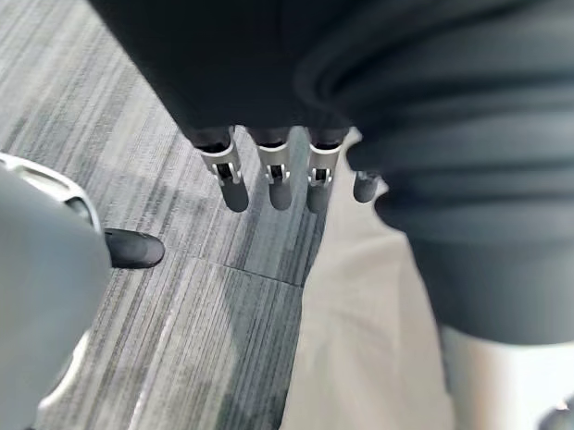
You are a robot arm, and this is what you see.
Prompt: What's the z-distance of the spot at pixel x=274, y=152 from the camera? Roughly is fine.
Response: Around 15 cm.

Prompt: What's the z-distance of the spot at pixel x=278, y=296 from the camera? Roughly is fine.
Response: Around 54 cm.

Prompt: What's the z-distance of the spot at pixel x=14, y=38 from the camera? Roughly is fine.
Response: Around 49 cm.

Prompt: What's the z-distance of the spot at pixel x=134, y=141 from the camera? Roughly is fine.
Response: Around 52 cm.

Prompt: What's the z-distance of the spot at pixel x=374, y=354 from the camera? Roughly is fine.
Response: Around 24 cm.

Prompt: What's the z-distance of the spot at pixel x=330, y=312 from the camera? Roughly is fine.
Response: Around 31 cm.

